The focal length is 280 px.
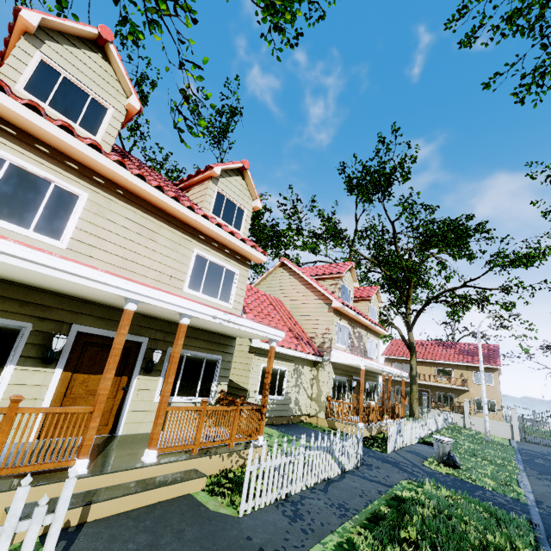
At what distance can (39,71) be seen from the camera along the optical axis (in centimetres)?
584

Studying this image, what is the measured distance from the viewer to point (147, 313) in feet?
22.5

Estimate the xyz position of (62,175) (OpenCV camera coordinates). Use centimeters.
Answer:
(-463, -218, 598)

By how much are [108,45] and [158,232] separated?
458cm

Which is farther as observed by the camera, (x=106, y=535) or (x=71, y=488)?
(x=106, y=535)

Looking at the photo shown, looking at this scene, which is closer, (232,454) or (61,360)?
(61,360)

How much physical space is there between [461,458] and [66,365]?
15000 mm

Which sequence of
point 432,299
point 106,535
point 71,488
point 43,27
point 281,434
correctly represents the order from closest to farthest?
point 71,488 < point 106,535 < point 43,27 < point 281,434 < point 432,299

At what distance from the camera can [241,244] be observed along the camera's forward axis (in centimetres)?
947

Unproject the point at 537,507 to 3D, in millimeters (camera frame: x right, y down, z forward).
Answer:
(7494, 6632, 7875)

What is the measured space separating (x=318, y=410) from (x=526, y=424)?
160 ft

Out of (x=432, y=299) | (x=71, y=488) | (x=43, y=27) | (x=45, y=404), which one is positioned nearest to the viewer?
(x=71, y=488)

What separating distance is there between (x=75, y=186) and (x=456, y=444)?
1984cm

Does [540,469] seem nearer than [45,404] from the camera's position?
No

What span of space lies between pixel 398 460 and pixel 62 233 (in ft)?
41.1

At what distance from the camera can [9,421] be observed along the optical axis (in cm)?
375

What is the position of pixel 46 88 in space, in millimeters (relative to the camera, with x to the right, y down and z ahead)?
(-4917, -4028, 5926)

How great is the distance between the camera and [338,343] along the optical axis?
15883mm

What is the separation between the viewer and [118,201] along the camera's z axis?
6.85 m

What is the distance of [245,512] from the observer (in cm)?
488

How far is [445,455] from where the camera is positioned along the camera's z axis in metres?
9.93

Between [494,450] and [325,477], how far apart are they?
14148 millimetres

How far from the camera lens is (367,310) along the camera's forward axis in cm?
2008
